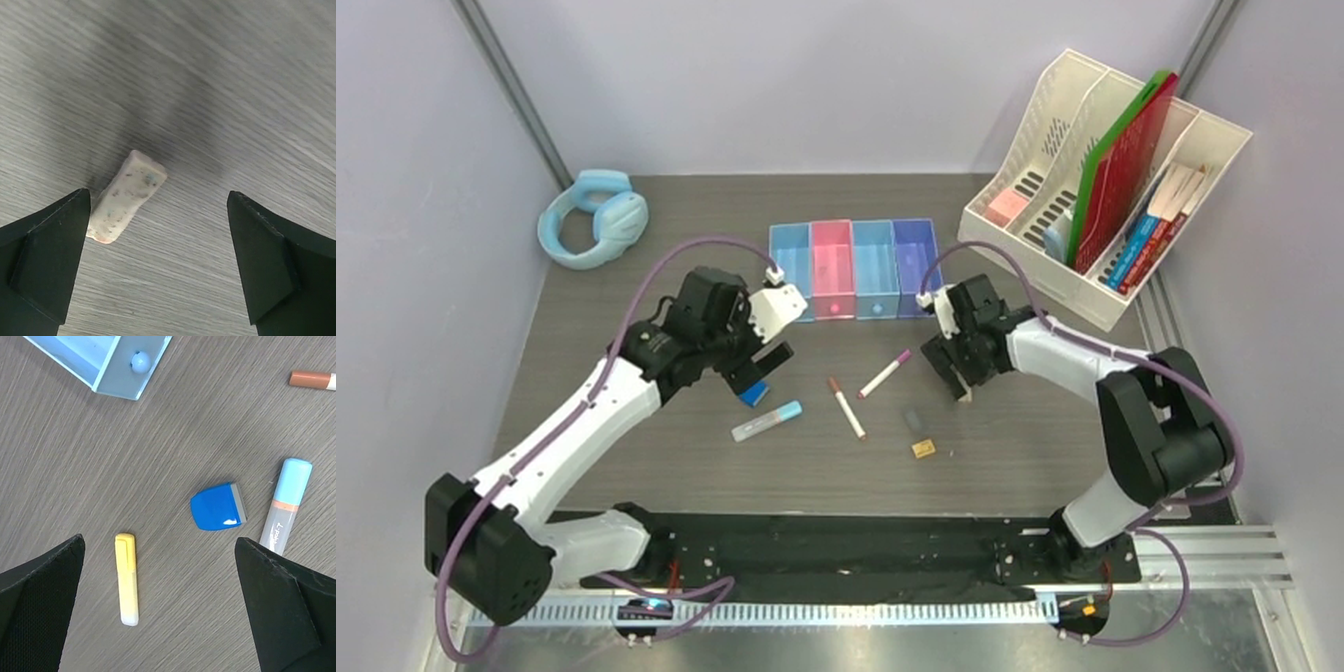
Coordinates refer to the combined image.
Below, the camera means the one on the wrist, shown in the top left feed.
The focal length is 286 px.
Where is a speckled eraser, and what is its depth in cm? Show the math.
Location: (127, 196)
Opposite edges: (106, 187), (136, 210)
Apparent size = sqrt((136 - 106)^2 + (210 - 187)^2) = 38 px
Real size: about 2.1 cm
Depth = focal length * real size / apparent size = 286 * 2.1 / 38 = 15.8 cm
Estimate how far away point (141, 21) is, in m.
0.12
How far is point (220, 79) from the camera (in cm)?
13.8
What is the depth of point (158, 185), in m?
0.15
